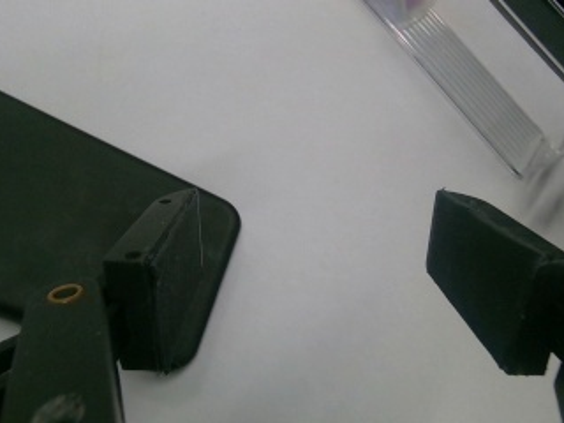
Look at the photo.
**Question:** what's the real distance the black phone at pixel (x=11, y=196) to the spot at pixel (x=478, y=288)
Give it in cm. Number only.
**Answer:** 15.5

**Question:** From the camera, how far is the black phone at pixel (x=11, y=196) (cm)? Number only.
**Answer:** 13.9

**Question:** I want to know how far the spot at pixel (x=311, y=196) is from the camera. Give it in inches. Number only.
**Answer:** 8.4

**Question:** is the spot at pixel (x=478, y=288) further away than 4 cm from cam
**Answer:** yes

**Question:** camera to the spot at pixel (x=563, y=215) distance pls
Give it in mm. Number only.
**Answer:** 328

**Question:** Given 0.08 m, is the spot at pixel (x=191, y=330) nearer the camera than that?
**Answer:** no

